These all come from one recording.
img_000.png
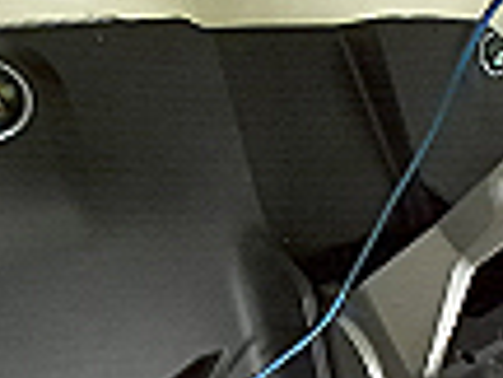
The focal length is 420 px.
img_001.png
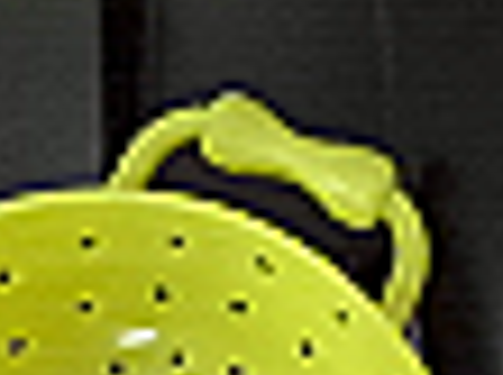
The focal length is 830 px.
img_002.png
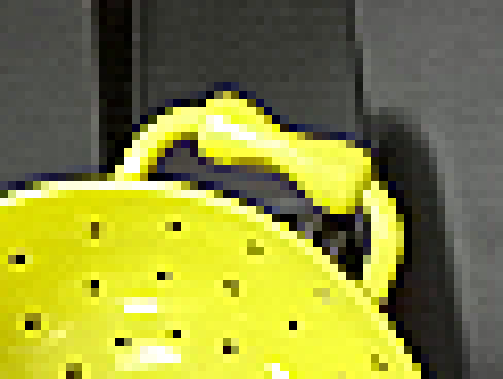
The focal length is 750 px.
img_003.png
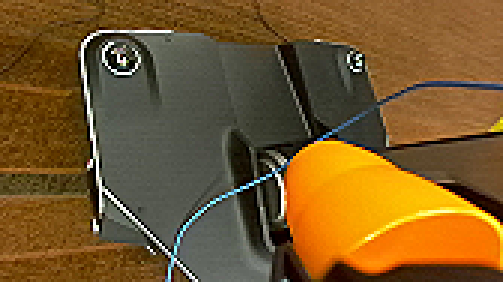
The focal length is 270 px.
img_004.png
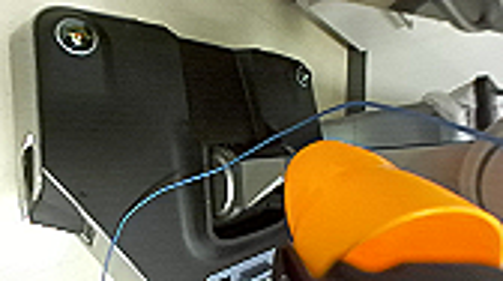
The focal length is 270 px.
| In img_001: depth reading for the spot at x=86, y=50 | 54.4 cm |
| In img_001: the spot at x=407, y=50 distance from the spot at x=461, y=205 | 8.9 cm |
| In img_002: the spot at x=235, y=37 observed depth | 52.7 cm |
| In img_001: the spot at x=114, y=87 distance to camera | 54.3 cm |
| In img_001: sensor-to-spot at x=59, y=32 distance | 55.9 cm |
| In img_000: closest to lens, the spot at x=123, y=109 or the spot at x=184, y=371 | the spot at x=184, y=371 |
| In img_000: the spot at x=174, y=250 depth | 31.7 cm |
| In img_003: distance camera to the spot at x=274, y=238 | 43.5 cm |
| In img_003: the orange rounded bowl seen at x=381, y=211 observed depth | 12.5 cm |
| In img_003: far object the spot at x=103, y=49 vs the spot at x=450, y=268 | the spot at x=103, y=49 |
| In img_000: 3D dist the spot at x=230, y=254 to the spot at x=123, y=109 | 13.4 cm |
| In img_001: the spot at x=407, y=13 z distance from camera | 42.9 cm |
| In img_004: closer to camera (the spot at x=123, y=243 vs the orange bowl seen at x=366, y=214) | the orange bowl seen at x=366, y=214 |
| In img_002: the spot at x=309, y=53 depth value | 48.8 cm |
